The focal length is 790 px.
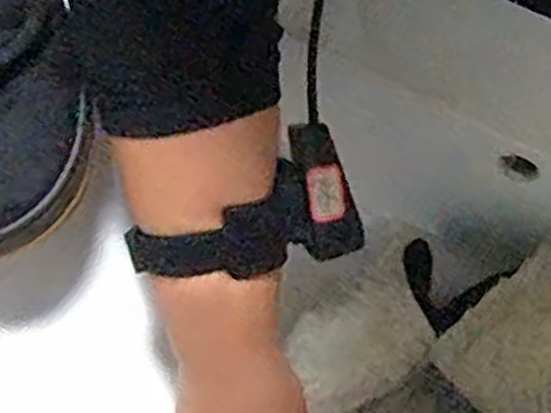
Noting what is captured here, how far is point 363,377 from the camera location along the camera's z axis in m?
0.449

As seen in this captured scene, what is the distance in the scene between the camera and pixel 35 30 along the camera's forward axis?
376 millimetres

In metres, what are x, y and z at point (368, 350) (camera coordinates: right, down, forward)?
(0.054, 0.080, 0.451)

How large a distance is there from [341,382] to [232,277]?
0.117 metres

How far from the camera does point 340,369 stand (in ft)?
1.489

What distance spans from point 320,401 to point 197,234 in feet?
0.464

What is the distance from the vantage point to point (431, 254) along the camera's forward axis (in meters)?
0.452

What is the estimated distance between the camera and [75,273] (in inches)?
18.48

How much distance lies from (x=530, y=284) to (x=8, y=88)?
0.288m

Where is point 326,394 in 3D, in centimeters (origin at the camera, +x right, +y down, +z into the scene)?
(3.0, 10.4, 45.2)

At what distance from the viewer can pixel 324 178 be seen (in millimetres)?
403

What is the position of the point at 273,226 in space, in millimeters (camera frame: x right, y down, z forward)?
(0, 9, 382)

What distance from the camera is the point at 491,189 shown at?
45.0 cm

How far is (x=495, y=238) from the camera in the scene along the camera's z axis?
17.53 inches

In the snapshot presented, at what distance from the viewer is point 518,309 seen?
432 mm
